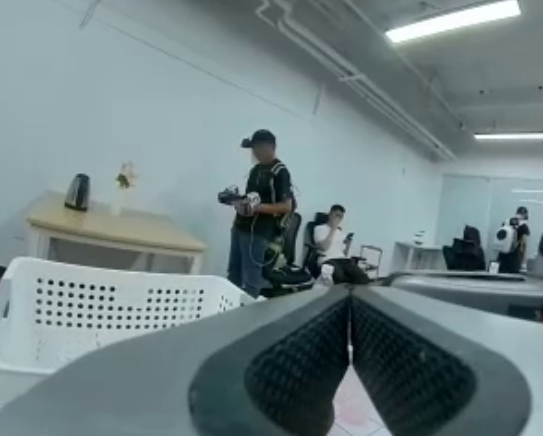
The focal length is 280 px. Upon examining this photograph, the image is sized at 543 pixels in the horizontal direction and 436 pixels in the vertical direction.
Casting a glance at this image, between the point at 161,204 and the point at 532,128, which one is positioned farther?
the point at 532,128

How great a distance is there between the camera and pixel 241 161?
9.814 feet

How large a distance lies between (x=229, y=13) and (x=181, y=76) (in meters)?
0.896

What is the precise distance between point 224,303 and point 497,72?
4637mm

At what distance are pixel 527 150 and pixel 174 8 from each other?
584.9 centimetres

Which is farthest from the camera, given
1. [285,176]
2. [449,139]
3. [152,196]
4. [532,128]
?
[449,139]

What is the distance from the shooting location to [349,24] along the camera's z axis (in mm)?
2713

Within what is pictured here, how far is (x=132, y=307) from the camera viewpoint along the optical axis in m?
0.481

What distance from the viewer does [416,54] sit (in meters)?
3.146

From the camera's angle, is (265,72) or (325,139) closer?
(265,72)

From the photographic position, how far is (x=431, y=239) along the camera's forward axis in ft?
16.265

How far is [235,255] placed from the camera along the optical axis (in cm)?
266.8

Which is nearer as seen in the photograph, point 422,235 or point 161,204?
point 161,204

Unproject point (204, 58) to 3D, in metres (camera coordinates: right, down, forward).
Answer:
(-0.739, -1.525, 2.514)

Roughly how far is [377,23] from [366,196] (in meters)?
2.586

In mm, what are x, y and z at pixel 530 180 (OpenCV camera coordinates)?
(4452, -413, 3518)

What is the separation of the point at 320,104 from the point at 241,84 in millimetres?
1154

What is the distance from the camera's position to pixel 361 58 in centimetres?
315.4

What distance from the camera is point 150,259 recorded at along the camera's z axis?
8.929 feet

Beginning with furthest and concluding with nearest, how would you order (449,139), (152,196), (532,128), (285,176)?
(449,139) → (532,128) → (152,196) → (285,176)

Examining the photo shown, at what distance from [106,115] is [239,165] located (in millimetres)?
1358

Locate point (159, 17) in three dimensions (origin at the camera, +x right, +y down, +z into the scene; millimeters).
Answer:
(-1149, -1754, 2182)

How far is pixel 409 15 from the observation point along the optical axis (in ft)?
8.037
